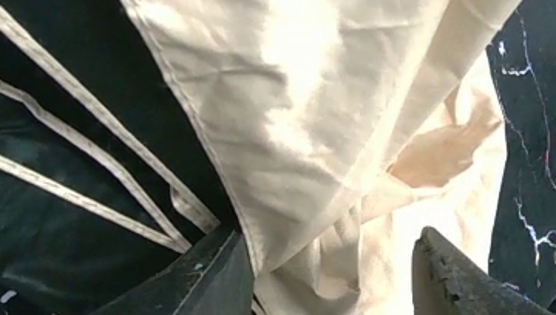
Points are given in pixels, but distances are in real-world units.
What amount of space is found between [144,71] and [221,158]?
0.023m

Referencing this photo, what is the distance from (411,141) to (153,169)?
0.070 metres

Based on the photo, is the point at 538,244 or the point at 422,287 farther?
the point at 538,244

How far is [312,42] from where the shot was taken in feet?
0.427

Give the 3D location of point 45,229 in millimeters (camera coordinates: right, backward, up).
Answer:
(-43, -130, -14)

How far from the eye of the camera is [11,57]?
0.122 meters

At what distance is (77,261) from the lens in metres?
0.134

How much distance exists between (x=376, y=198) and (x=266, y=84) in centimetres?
4.5

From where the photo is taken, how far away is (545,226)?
0.779 feet

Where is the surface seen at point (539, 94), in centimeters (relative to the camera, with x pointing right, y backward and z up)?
(9.1, -22.4, 2.2)

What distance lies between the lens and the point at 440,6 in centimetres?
14.2

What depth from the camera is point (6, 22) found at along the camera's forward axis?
0.119 m

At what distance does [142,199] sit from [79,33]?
3.5 centimetres

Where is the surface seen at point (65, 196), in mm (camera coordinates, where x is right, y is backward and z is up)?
(-40, -130, -7)

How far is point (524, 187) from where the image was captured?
8.89 inches

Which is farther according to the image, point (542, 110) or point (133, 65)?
point (542, 110)

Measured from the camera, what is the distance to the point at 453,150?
0.569ft

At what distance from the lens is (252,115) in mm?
130

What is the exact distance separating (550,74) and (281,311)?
136 mm

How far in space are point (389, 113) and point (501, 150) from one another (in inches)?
2.07
